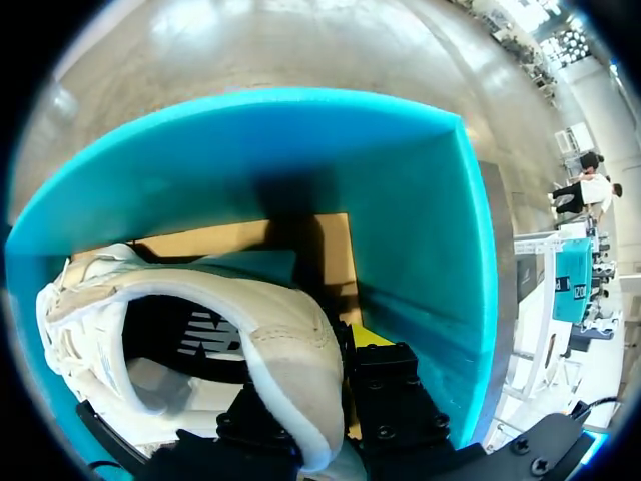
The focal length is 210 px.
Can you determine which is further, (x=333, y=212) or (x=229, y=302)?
(x=333, y=212)

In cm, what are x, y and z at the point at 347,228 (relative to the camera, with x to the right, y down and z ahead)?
(1.1, -1.6, 18.9)

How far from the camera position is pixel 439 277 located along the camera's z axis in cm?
8.5

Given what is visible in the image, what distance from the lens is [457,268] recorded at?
0.242 feet

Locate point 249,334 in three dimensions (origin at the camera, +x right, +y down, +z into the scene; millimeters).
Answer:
(-27, 28, 59)

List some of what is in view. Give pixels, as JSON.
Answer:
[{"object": "shoe", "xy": [251, 302]}]

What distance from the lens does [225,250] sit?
160mm

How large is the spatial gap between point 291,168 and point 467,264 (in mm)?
81

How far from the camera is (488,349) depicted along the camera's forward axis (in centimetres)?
6.1

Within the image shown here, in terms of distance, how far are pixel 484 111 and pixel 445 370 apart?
8.711 ft

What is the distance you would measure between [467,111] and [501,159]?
594 millimetres

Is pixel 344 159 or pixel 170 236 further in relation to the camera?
pixel 170 236

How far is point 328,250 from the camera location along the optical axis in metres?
0.18

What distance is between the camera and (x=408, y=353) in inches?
3.10

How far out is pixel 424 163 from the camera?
0.08 m

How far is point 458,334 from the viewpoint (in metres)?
0.07

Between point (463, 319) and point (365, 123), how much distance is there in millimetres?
83

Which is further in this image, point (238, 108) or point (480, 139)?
point (480, 139)
